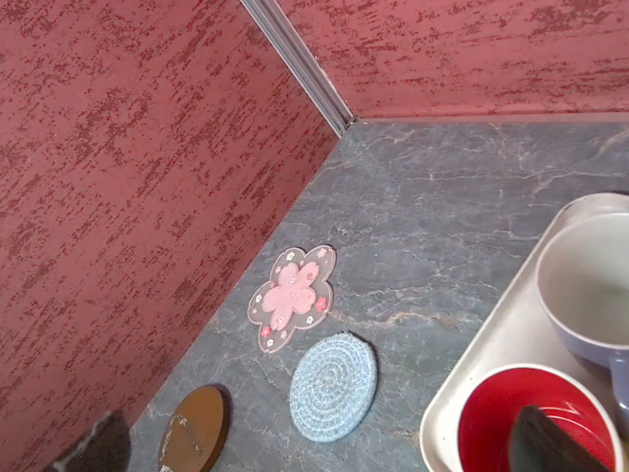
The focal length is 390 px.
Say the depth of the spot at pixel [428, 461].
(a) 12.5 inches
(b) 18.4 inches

(a) 12.5 inches

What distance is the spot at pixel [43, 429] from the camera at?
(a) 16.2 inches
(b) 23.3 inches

(b) 23.3 inches

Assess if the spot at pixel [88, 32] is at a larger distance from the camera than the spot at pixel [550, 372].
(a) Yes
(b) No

(a) Yes

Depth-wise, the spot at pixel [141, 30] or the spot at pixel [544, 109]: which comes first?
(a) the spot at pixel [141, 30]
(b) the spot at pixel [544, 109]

(b) the spot at pixel [544, 109]

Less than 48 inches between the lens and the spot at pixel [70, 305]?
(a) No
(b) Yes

(b) Yes

